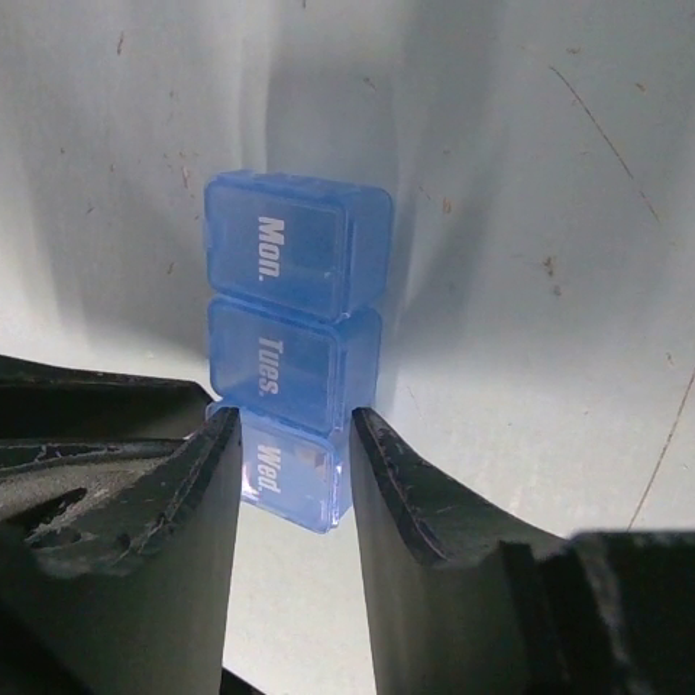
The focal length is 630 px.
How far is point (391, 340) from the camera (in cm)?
15.4
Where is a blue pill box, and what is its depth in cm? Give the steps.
Position in the image: (294, 228)
Edge pixels: (204, 233), (388, 259)
Size in pixels = √((388 − 204)² + (259 − 233)²) = 186 px
Physical size ≈ 4.2 cm
Depth = focal length × physical size ÷ size in pixels = 630 × 4.2 ÷ 186 = 14.2 cm
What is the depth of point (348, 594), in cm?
19.3
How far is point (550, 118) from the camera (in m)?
0.118
